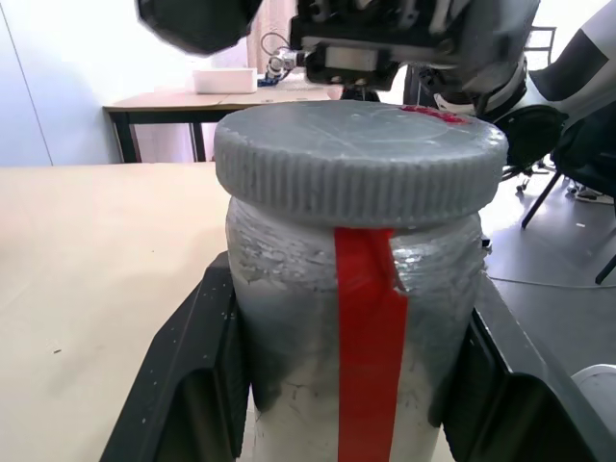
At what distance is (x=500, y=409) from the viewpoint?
0.06 meters

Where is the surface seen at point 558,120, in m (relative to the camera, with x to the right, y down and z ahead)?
(0.206, -0.091, 0.317)

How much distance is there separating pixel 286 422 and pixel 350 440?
0.48 inches

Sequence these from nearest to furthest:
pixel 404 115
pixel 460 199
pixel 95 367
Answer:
pixel 460 199 < pixel 404 115 < pixel 95 367

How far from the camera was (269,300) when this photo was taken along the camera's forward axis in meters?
0.06

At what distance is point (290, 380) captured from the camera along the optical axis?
66 mm

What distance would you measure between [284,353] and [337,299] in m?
0.01

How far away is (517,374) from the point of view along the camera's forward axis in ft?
0.18

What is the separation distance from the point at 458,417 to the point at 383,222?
0.04 m

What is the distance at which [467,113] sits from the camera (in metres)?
0.31

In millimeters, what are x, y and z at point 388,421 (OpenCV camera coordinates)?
(13, 33, 66)

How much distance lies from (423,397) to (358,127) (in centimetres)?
4.9

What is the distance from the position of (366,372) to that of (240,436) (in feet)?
0.10

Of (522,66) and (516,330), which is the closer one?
(516,330)

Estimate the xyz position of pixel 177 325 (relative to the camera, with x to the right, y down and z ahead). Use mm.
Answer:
(-23, 16, 64)

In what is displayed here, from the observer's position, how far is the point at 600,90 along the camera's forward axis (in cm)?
31.5

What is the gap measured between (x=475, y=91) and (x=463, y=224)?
256mm

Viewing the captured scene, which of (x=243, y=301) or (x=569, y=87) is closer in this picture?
(x=243, y=301)

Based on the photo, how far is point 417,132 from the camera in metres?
0.07

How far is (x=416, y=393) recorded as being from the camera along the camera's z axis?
65 mm

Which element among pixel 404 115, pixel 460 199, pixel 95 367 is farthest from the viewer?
pixel 95 367

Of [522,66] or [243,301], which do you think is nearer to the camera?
[243,301]

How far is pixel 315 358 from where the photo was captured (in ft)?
0.20
